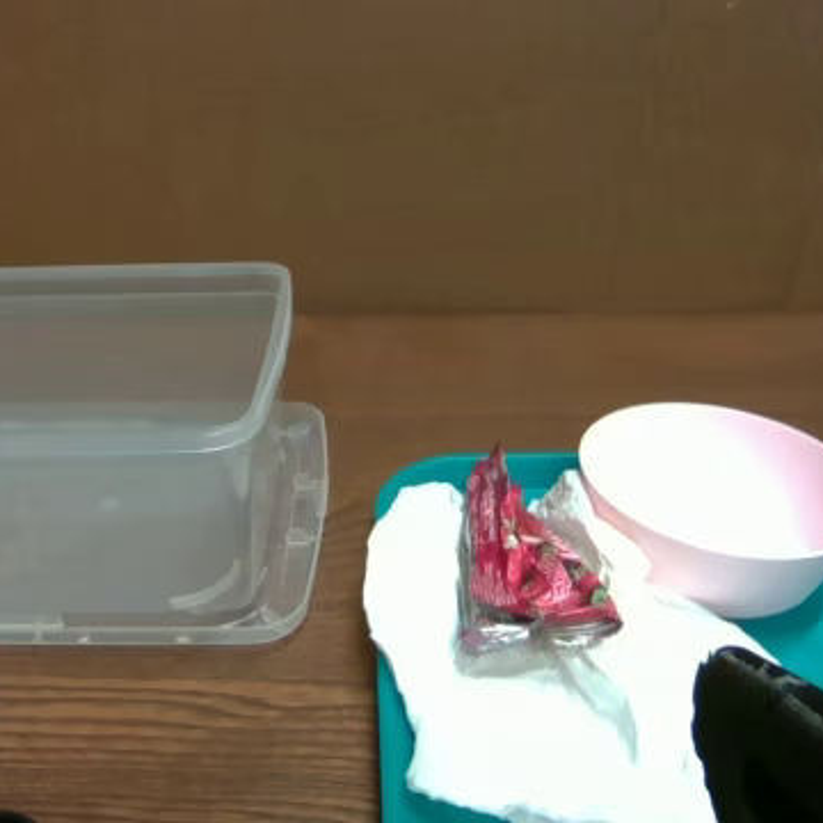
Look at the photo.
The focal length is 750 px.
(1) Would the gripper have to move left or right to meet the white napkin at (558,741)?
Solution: Right
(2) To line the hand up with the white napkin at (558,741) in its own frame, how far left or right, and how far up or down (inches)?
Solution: Right by 2.9 inches, then down by 5.6 inches
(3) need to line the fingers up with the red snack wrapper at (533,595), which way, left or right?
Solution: Right
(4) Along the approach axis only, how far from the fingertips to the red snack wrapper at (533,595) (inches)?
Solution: 6.5 inches
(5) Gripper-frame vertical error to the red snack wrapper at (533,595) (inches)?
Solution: Down by 4.9 inches
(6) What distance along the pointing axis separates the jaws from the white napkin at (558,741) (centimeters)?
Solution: 10.9 centimeters
